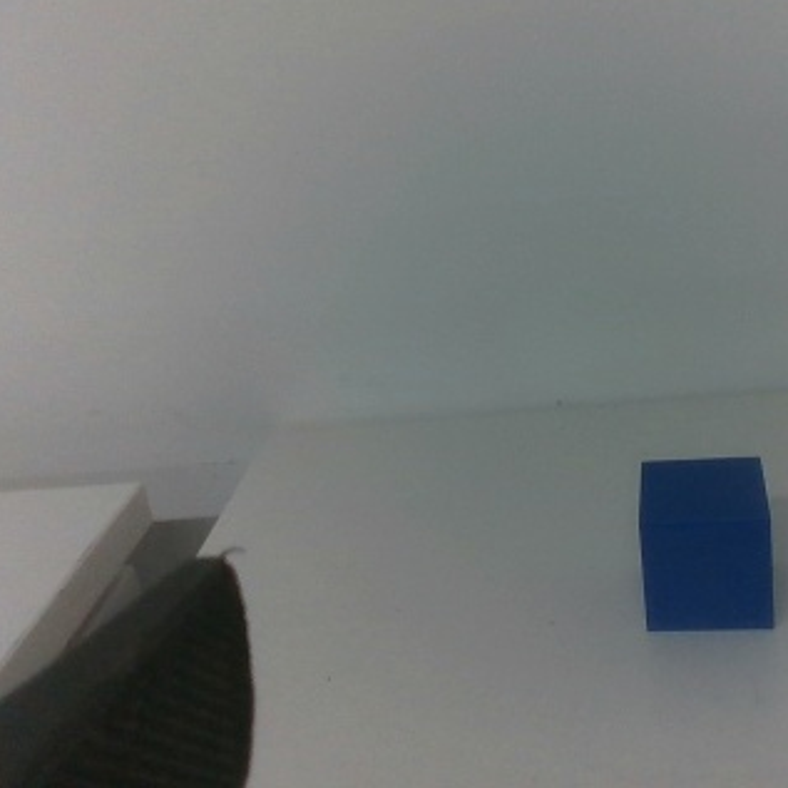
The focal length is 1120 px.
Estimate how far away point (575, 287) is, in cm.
62.2
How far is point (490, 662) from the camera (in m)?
0.45
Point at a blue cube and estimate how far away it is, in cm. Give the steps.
Location: (707, 503)
Opposite edges: (703, 461), (708, 628)
Apparent span = √((708 - 703)² + (628 - 461)²) = 167 px
True span ≈ 6.6 cm
Distance = focal length × true span / apparent span = 1120 × 6.6 / 167 = 44.3 cm
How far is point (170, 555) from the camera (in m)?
0.59
